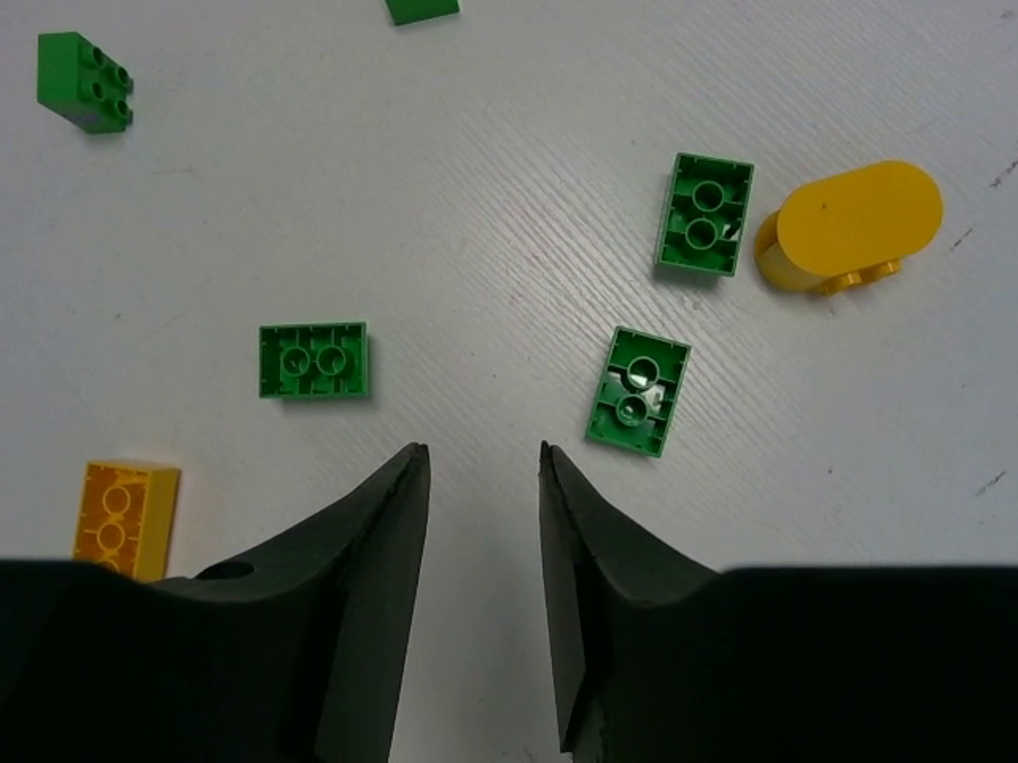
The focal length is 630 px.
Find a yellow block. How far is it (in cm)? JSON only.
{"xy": [129, 499], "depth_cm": 27.4}
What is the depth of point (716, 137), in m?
0.278
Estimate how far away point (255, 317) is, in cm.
29.4
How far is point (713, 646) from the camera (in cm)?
3.7
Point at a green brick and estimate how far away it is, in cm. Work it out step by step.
Pixel: (641, 380)
Opposite edges: (622, 447), (654, 337)
Size in pixels = √((654 - 622)² + (447 - 337)²) = 115 px
True size ≈ 4.8 cm
Distance from the camera = focal length × true size / size in pixels = 630 × 4.8 / 115 = 26.3 cm
